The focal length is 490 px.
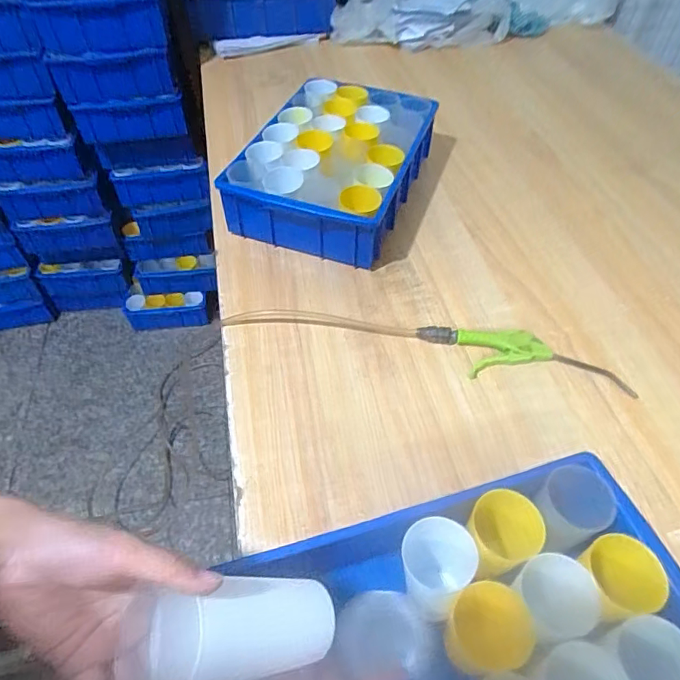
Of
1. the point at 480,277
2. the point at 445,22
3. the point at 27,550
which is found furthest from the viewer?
the point at 445,22

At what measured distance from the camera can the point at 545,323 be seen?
0.707 metres

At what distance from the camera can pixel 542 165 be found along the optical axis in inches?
37.90

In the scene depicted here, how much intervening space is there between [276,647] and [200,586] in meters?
0.079

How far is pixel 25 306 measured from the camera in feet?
5.004

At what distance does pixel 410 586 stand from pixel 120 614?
22.4 cm

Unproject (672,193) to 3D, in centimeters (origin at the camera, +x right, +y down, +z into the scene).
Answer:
(62.3, -27.5, 91.1)

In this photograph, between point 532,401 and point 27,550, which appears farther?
point 532,401

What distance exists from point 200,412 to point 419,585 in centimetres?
114.5

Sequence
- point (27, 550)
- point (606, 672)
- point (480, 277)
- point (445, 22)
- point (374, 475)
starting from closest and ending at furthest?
1. point (27, 550)
2. point (606, 672)
3. point (374, 475)
4. point (480, 277)
5. point (445, 22)

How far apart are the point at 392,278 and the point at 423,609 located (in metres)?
0.491

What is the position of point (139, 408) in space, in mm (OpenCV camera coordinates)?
(-602, 206, 1459)

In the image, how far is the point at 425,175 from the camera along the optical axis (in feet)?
3.010

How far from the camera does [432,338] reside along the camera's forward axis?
0.684 meters

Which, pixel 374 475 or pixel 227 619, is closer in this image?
pixel 227 619

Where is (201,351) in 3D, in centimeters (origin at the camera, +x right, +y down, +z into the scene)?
(-44.5, 3.8, 156.5)

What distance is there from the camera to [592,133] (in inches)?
40.88

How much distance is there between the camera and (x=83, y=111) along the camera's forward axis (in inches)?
44.95

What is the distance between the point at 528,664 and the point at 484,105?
102.6 cm

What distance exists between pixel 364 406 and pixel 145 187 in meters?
1.055

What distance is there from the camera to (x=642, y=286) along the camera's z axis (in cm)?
74.7

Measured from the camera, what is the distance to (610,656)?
15.03 inches

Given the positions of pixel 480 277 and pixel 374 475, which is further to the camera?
pixel 480 277
